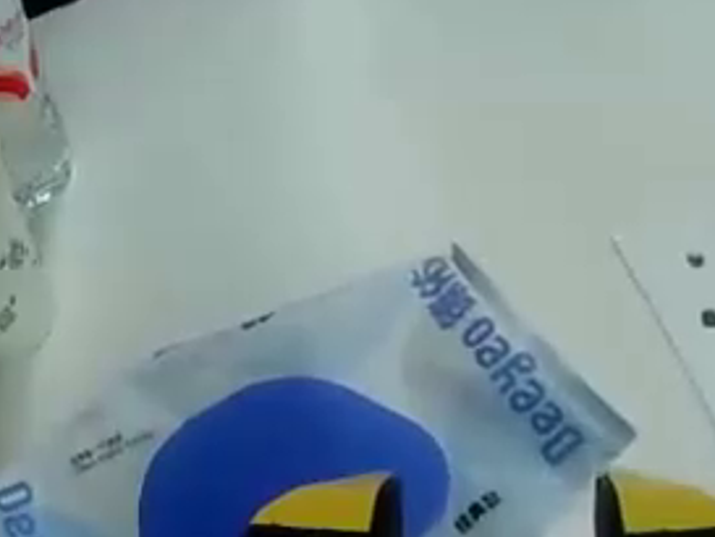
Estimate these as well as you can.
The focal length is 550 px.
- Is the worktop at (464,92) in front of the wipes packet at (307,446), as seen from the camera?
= No
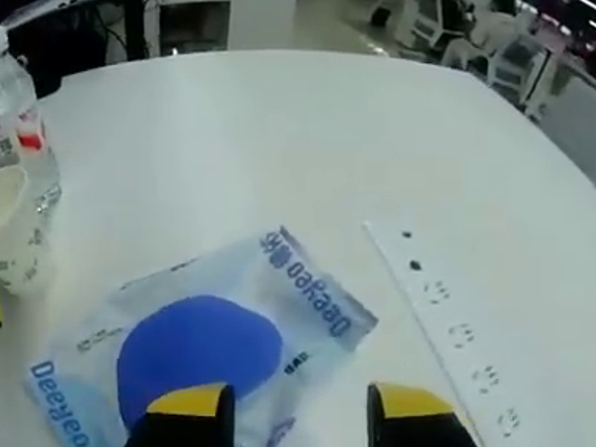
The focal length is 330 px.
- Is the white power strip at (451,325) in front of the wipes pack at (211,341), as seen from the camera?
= No
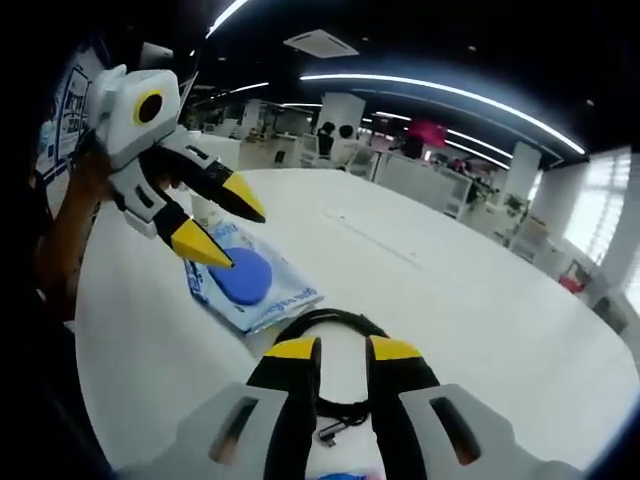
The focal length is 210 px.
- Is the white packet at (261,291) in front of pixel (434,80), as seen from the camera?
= Yes
